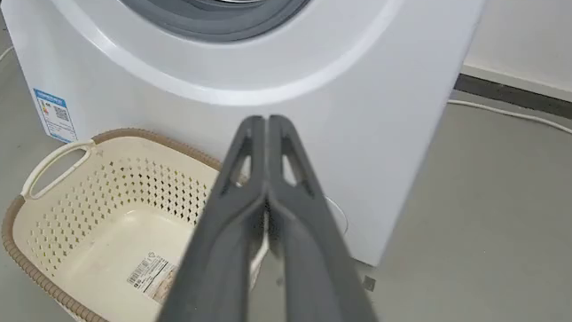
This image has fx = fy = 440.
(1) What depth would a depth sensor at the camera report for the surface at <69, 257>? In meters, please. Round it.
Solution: In camera coordinates, the surface at <69, 257> has a depth of 0.63 metres.
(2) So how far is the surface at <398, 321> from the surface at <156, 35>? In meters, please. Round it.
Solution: The surface at <398, 321> and the surface at <156, 35> are 0.52 metres apart.
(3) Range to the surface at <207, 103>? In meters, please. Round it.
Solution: From the viewpoint of this photo, the surface at <207, 103> is 0.56 metres away.
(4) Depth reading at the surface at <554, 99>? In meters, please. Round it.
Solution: Along the camera's viewing axis, the surface at <554, 99> is 0.94 metres out.
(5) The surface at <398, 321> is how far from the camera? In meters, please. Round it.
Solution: Measured from the camera, the surface at <398, 321> is 0.64 metres away.
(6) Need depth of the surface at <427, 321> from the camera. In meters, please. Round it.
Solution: The distance between the lens and the surface at <427, 321> is 0.64 metres.
